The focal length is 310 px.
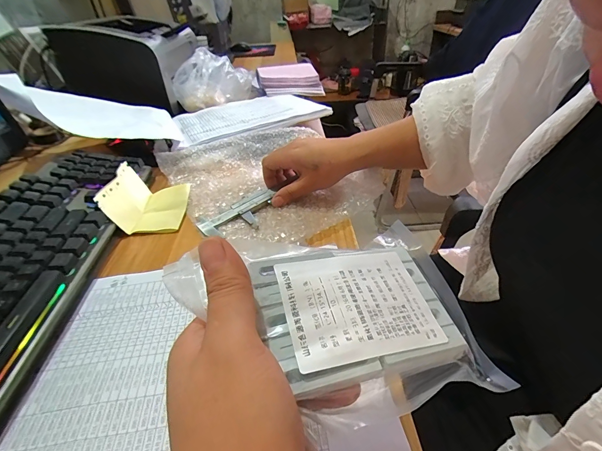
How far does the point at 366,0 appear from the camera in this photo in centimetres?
195.4

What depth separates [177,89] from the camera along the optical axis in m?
0.735

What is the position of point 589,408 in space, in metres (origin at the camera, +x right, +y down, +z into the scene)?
(0.138, 0.088, 0.149)

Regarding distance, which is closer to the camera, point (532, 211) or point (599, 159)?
point (599, 159)

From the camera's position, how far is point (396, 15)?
2.174 m

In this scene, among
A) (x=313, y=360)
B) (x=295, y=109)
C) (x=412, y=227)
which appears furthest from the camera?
(x=412, y=227)

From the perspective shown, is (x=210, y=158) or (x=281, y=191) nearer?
(x=281, y=191)

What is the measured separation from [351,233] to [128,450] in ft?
0.919

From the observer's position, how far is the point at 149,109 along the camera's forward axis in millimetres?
627

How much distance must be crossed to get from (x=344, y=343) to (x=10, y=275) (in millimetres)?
307

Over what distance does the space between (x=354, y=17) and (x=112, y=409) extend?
7.385ft

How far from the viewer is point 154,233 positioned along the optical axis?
38.4 centimetres

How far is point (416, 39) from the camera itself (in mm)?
2203

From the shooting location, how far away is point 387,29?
7.123 ft

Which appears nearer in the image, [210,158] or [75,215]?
[75,215]

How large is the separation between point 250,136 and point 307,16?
1.792m

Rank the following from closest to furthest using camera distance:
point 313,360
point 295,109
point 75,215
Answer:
point 313,360, point 75,215, point 295,109

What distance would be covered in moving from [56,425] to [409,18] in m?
2.693

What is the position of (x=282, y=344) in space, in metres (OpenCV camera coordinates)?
(-0.009, 0.056, 0.147)

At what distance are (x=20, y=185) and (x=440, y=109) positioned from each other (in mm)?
510

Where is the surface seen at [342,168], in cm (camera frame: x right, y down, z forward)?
(5.3, -7.2, 39.2)

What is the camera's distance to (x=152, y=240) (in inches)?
14.89

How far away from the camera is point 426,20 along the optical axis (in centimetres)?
218.8
